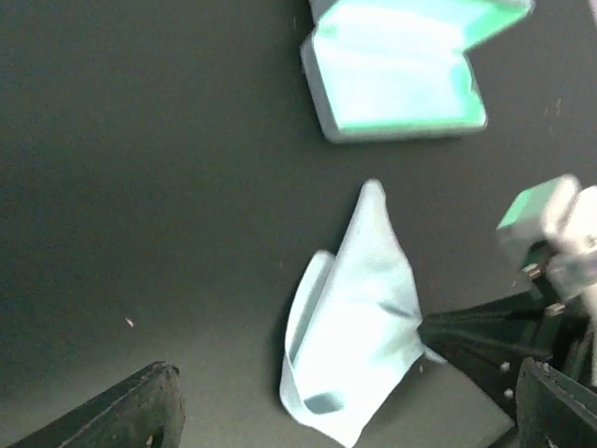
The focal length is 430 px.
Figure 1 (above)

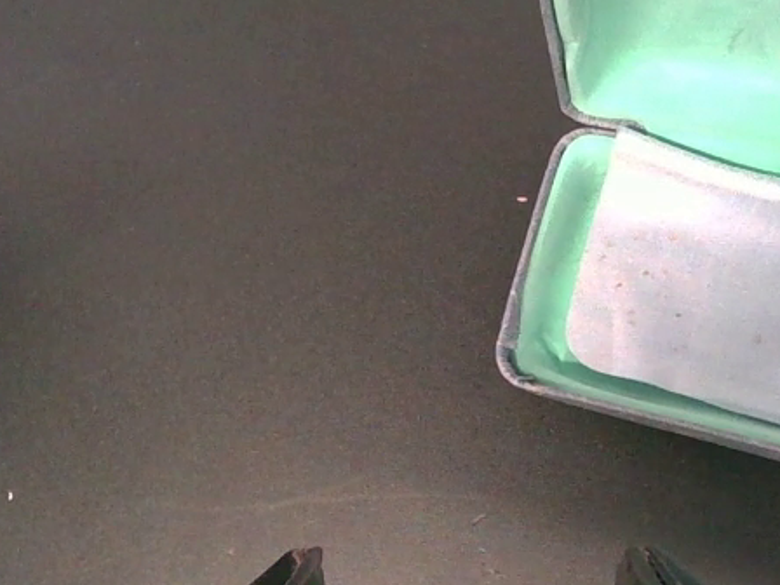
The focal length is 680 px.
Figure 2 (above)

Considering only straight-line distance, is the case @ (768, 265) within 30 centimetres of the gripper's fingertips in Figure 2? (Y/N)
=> Y
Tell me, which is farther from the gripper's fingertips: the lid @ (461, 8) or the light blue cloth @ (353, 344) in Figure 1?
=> The lid
